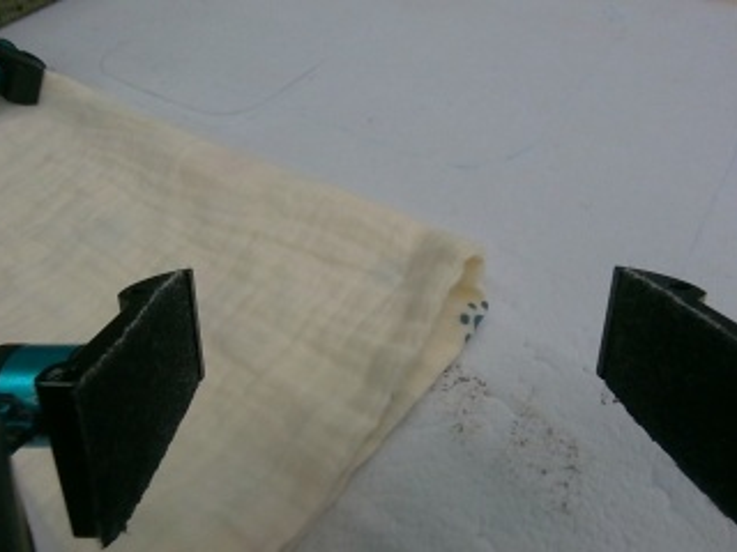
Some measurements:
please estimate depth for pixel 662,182 19.9 cm
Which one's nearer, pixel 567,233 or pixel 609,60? pixel 567,233
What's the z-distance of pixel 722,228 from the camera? 18.2 cm
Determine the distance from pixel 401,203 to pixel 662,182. 10.1 cm
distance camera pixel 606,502 12.8 cm
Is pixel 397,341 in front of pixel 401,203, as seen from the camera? yes
